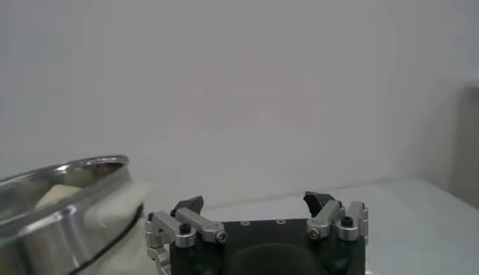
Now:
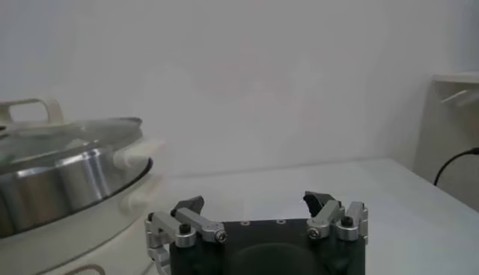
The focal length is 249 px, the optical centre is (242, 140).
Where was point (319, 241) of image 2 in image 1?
on the gripper
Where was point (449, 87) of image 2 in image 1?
out of view
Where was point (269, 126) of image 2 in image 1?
[281, 150]
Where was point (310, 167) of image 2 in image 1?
[330, 193]
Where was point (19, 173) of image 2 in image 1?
out of view
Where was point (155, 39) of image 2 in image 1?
[152, 65]
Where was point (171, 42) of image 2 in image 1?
[170, 66]
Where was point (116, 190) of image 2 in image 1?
[99, 252]
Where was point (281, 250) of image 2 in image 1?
on the gripper
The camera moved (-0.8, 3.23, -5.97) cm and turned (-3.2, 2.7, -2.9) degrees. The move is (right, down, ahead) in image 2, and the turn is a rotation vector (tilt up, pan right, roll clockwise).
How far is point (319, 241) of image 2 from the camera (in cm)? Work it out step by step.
In image 1: it moves with the camera, so can't triangulate
Estimated depth ≈ 14.1 cm
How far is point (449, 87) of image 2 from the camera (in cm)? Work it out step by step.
In image 1: out of view, so can't triangulate
Estimated depth ≈ 62.7 cm
